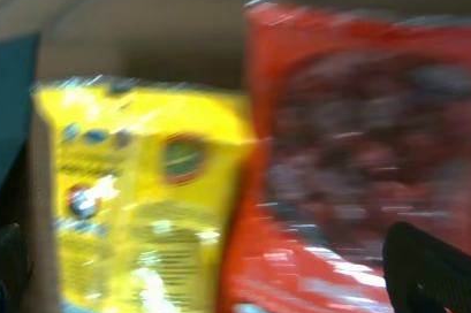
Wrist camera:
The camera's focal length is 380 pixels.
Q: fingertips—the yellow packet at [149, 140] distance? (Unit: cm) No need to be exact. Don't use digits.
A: Nine centimetres.
